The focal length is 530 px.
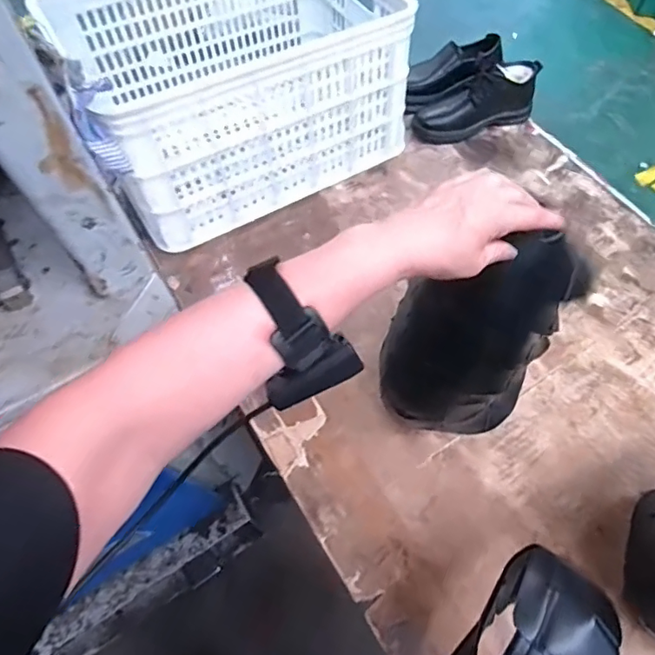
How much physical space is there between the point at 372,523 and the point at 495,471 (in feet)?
0.599

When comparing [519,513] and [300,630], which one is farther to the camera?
[300,630]

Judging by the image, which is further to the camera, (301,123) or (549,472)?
(301,123)

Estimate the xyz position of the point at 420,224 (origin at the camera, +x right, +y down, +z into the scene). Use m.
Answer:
(0.070, -0.076, 0.379)

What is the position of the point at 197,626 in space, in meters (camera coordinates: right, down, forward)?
(-0.269, 0.642, 1.253)

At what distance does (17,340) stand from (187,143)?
34.1 cm

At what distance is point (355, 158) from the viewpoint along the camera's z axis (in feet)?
3.243

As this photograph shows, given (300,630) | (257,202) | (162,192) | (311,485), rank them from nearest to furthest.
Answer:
1. (311,485)
2. (162,192)
3. (257,202)
4. (300,630)

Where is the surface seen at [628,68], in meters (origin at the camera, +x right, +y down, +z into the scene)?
(1.273, -1.095, 2.024)

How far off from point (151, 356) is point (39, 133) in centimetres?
28.3

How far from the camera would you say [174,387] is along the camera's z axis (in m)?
0.319

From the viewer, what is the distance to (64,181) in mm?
526

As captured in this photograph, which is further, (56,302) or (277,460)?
(277,460)

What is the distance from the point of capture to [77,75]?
680 mm

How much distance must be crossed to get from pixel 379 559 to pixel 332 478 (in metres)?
0.118

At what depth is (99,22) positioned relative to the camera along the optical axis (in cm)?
88.4

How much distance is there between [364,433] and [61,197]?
1.548 feet

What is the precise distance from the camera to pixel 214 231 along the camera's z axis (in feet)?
3.118

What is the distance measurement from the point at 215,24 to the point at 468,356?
2.722 ft

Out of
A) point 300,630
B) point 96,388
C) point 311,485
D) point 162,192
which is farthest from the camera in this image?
point 300,630

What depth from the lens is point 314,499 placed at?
0.740 meters

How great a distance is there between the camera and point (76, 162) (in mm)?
515

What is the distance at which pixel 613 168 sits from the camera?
6.077ft
